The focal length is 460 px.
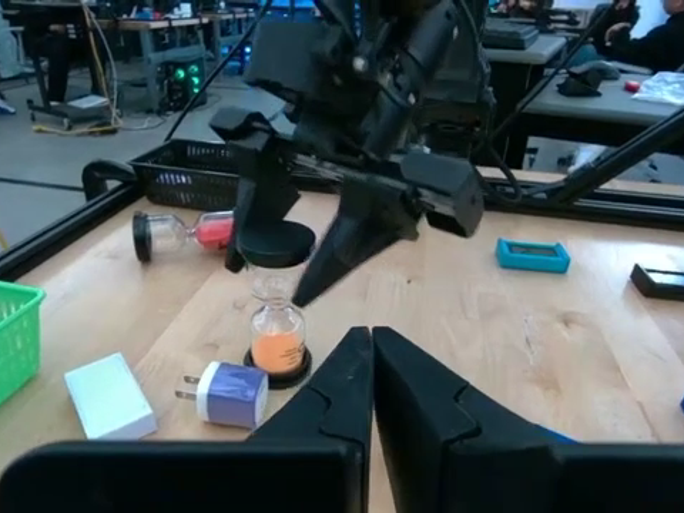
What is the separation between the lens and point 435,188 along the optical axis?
0.722 ft

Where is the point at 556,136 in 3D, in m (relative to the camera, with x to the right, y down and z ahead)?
(0.392, -0.220, 0.859)

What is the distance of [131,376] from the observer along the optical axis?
0.272 metres

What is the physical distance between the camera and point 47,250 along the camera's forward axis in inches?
16.54

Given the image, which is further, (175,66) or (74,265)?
(175,66)

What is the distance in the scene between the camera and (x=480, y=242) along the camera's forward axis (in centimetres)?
49.1

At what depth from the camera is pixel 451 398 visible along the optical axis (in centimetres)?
7.0

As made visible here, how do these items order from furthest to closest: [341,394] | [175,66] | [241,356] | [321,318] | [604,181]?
[175,66] → [604,181] → [321,318] → [241,356] → [341,394]

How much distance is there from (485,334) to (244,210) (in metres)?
0.204

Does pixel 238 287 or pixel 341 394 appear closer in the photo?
pixel 341 394

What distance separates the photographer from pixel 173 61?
4.147 m

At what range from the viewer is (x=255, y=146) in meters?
0.278

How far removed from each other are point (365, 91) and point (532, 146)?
2.498 ft

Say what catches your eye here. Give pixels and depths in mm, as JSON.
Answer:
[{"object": "orange sand timer", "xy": [280, 305], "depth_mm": 279}]

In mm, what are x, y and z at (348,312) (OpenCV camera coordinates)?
(5, 45, 372)

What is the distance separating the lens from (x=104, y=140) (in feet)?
11.366

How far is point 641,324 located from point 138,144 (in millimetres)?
3597

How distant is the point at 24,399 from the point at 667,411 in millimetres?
401
